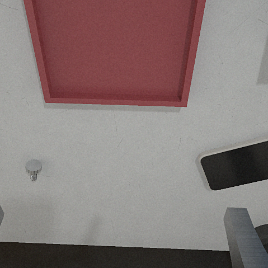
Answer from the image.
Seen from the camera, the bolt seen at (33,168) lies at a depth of 37.0 cm.
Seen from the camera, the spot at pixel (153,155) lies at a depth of 37.4 cm.
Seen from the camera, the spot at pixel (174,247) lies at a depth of 52.9 cm.
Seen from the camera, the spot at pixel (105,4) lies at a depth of 24.9 cm.
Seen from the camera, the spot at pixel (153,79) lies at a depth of 29.7 cm.
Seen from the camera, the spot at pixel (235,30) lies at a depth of 26.6 cm.
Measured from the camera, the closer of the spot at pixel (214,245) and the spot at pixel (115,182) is the spot at pixel (115,182).
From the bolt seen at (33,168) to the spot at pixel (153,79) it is 18.5 cm.
